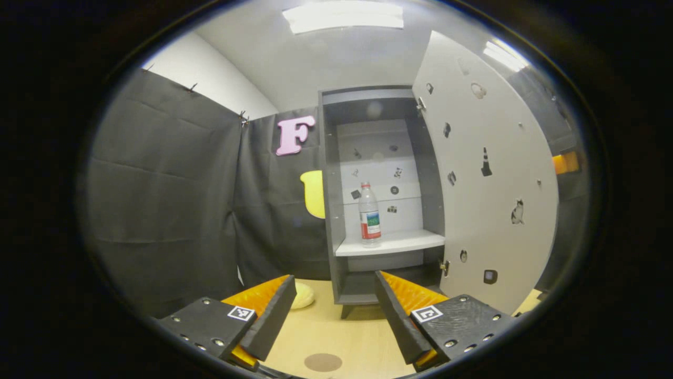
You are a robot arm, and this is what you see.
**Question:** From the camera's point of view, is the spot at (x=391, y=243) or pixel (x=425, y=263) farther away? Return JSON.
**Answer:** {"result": "pixel (x=425, y=263)"}

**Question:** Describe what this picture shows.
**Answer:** A wide-angle view past two gripper fingers shows an open grey cabinet with a clear bottle inside, next to dark curtains with a pink letter and a yellow shape on them.

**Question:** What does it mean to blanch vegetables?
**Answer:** Boil briefly, then chill in ice water

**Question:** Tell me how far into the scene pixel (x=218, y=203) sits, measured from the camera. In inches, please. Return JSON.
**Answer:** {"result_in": 36}

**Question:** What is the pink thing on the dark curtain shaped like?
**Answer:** The letter F

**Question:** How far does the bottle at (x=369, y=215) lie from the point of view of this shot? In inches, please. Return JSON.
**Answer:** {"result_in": 20}

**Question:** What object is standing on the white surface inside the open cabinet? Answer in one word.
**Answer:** Bottle

